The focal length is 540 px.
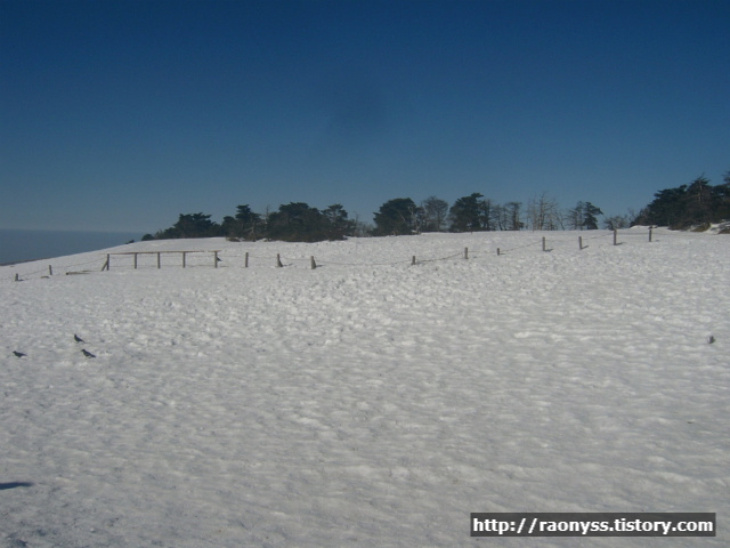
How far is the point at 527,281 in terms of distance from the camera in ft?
66.9

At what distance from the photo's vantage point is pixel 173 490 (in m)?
6.36

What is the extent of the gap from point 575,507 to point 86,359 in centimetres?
1173

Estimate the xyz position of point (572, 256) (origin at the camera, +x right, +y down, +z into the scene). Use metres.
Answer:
(10.40, -0.89, 26.98)

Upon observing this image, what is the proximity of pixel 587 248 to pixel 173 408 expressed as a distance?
27.3 m

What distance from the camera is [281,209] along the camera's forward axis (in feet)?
236

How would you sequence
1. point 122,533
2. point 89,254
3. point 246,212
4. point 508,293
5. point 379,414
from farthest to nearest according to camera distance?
point 246,212, point 89,254, point 508,293, point 379,414, point 122,533

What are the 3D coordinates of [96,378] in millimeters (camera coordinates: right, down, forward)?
(-5855, 2275, 11711)

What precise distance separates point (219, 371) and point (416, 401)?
4934mm

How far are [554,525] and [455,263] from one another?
21364 mm

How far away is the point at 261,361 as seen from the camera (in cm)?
1288

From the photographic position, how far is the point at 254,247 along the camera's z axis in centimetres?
4744

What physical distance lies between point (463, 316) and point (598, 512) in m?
10.6

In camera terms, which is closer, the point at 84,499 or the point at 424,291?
the point at 84,499

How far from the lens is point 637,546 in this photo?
4883 millimetres

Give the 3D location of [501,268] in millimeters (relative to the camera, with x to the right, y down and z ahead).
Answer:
(6050, -228, 23844)

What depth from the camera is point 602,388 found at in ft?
31.4

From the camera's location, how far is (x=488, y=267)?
2441 cm

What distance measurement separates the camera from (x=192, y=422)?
8953 millimetres

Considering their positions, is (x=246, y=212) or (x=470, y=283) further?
(x=246, y=212)

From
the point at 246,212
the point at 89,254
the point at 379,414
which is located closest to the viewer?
the point at 379,414

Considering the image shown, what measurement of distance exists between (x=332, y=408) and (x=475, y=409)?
2.44 metres

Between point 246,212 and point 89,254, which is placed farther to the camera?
point 246,212
